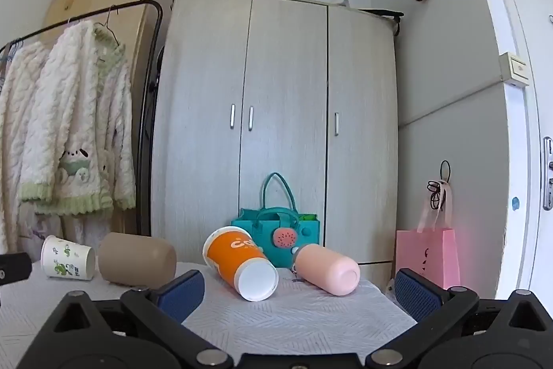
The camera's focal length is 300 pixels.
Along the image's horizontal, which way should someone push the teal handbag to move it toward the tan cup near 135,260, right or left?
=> left
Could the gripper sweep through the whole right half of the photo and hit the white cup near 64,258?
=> no
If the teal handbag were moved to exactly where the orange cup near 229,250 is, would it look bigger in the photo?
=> yes
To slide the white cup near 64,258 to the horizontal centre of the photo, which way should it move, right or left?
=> right
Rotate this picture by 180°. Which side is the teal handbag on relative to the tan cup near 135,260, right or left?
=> left
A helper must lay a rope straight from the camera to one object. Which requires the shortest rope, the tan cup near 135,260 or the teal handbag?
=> the tan cup
